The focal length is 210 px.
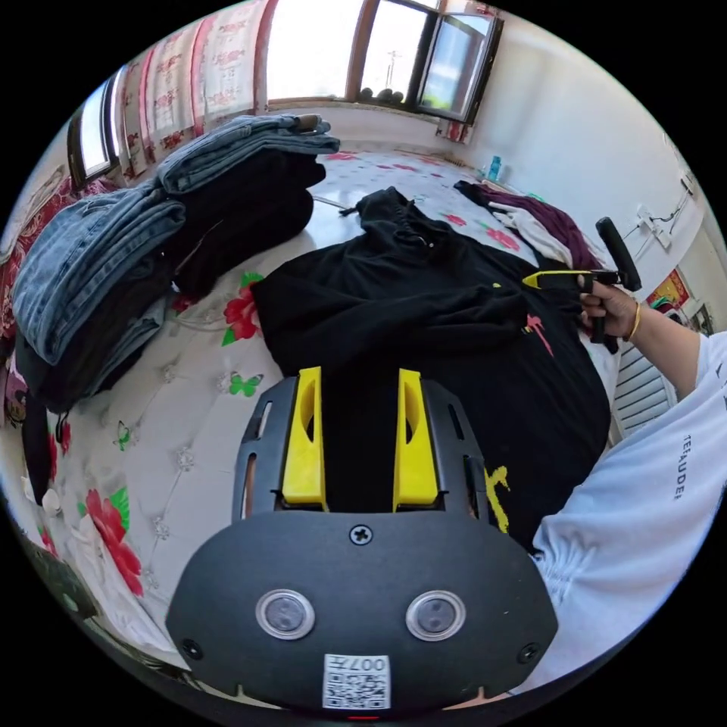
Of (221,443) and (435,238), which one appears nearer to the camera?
(221,443)

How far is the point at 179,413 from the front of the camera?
0.902 ft

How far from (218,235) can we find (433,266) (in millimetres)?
508

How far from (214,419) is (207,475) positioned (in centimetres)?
9.0

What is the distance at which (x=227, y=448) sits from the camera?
0.267 metres

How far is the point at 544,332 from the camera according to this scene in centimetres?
42.5

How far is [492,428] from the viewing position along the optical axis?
30.6cm

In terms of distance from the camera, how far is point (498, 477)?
27.3 centimetres

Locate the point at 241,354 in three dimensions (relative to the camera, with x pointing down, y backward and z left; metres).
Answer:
(-0.027, -0.334, 0.217)

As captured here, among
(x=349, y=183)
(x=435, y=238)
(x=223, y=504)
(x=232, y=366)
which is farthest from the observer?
(x=349, y=183)

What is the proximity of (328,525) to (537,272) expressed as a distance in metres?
0.824

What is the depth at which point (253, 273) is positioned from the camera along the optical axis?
0.423 metres

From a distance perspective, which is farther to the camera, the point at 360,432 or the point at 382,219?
the point at 382,219

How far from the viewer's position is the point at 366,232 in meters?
0.491

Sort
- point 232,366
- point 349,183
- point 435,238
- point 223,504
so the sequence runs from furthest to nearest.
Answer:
point 349,183 > point 435,238 > point 232,366 > point 223,504

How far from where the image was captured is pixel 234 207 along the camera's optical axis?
0.326m

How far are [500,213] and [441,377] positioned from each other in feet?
3.699

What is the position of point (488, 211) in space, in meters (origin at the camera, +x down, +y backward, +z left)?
(-0.833, -0.825, -0.645)

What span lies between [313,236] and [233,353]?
0.386 meters

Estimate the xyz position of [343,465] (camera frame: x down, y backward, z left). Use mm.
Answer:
(125, -264, 30)

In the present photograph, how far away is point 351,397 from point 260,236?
44.2 cm

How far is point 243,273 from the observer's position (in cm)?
42.1

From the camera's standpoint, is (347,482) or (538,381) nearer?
(347,482)
